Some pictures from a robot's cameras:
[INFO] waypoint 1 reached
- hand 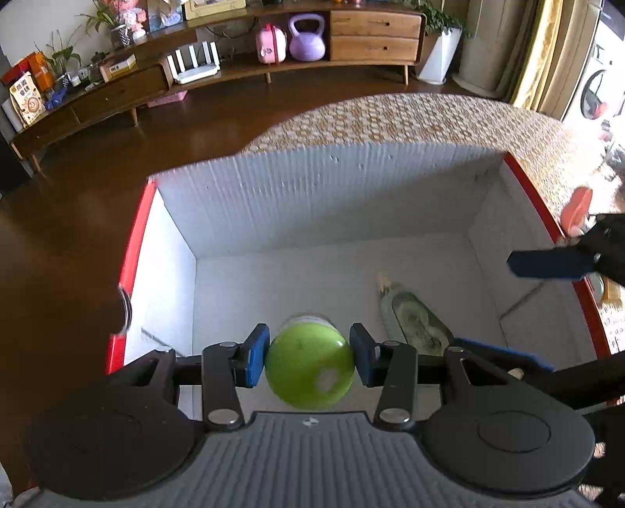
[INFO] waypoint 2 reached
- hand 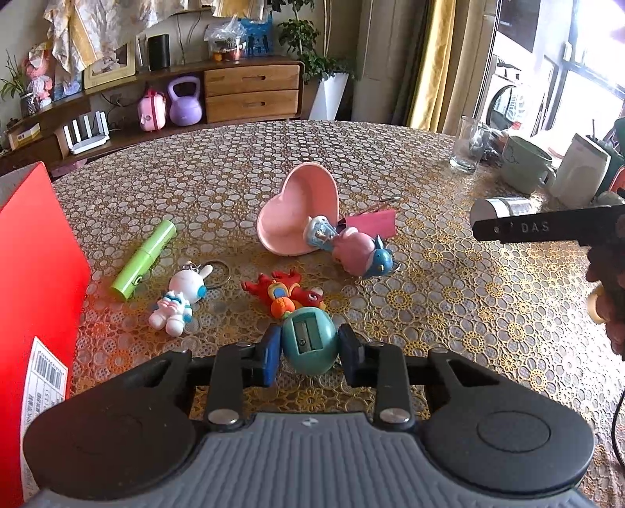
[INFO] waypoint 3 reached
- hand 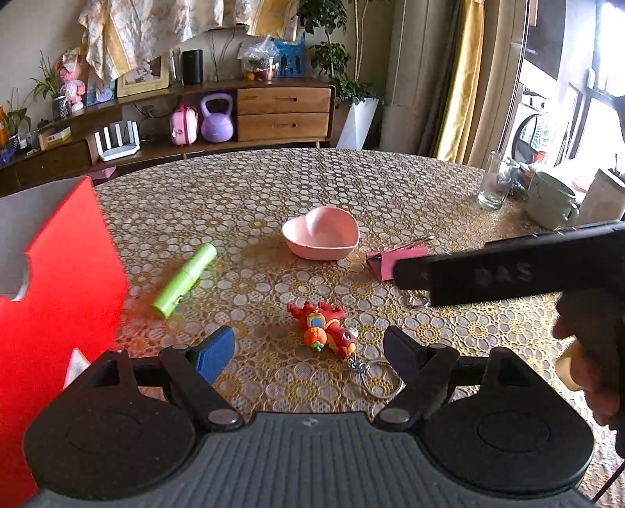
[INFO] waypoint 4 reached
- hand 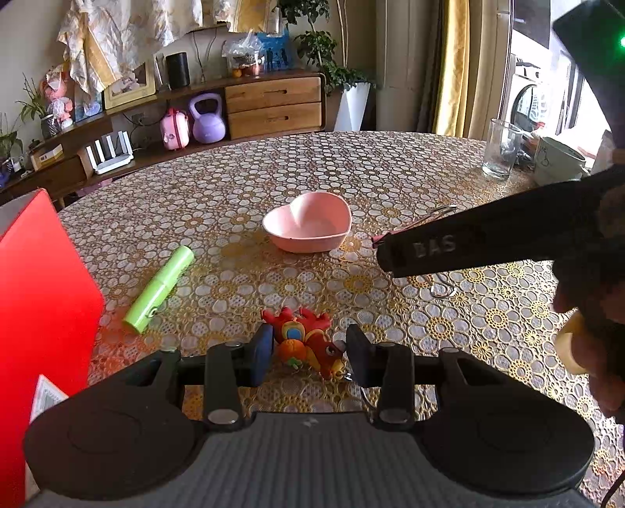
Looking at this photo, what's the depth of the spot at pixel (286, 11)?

1125 mm

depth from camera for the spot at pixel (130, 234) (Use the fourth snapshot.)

266 mm

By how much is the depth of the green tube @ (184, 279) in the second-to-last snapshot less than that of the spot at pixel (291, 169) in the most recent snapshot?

137 mm

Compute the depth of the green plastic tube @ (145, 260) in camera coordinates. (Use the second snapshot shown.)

201 mm

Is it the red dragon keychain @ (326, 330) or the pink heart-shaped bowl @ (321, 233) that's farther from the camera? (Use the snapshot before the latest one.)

the pink heart-shaped bowl

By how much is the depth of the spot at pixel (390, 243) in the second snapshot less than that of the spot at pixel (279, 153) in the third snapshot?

214 mm

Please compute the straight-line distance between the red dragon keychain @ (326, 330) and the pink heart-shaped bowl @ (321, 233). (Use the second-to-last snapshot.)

123 mm

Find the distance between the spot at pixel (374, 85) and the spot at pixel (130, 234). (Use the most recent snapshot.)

1734 mm

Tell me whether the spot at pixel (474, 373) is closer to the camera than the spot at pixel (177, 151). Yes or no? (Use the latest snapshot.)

yes

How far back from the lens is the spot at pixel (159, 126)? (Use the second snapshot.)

1260 mm

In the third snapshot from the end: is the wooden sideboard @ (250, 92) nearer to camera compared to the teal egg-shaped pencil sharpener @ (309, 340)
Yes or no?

no

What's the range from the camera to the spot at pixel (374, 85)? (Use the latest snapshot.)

1529 mm

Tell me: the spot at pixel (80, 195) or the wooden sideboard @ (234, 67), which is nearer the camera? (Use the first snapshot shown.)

the spot at pixel (80, 195)

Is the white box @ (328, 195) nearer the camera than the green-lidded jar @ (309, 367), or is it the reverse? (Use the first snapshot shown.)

the green-lidded jar

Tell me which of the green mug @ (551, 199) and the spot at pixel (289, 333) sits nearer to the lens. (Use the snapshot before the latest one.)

the spot at pixel (289, 333)

